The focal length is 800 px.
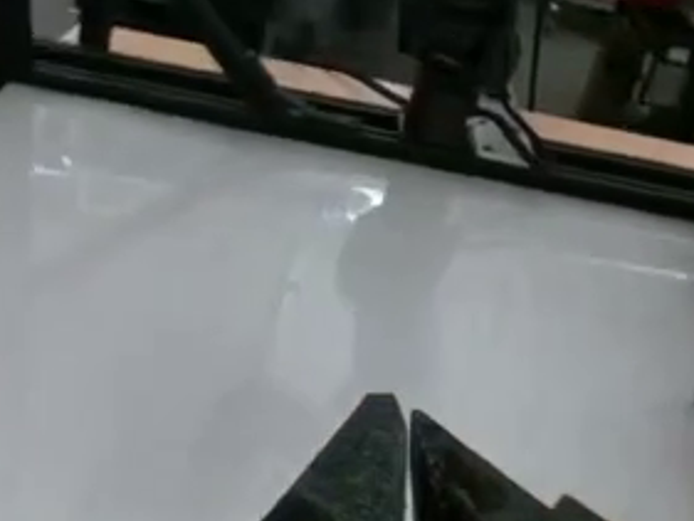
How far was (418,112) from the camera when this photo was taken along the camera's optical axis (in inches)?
25.39

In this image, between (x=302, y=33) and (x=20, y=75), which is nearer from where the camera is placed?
(x=302, y=33)

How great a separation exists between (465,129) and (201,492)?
40.3 centimetres

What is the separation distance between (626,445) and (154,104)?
43.3cm

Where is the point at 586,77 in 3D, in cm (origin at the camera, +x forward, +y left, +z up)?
(327.9, -95.6, 73.0)

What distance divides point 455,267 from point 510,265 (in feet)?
0.139

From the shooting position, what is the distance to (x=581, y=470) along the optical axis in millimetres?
399

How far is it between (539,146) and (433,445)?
1.990ft

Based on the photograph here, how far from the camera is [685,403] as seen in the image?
1.511 feet

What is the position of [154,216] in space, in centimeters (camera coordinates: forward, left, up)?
(51.2, 12.4, 2.8)

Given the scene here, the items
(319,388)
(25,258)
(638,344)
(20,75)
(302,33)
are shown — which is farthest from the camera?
(20,75)

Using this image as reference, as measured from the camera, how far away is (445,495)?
80 millimetres

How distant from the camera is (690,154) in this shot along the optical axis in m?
0.778

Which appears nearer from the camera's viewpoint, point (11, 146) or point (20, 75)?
point (11, 146)

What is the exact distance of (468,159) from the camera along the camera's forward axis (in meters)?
0.651

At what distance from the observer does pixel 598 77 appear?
2.954 metres

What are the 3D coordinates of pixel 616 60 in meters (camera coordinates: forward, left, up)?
(2.823, -0.924, 0.687)

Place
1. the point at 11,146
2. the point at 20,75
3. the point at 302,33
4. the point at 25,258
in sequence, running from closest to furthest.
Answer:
the point at 302,33, the point at 25,258, the point at 11,146, the point at 20,75

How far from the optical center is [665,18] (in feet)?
9.322

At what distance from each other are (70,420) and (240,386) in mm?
84

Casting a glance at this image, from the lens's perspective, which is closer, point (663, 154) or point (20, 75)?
point (20, 75)

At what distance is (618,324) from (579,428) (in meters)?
0.113

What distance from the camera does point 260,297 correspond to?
0.464 metres
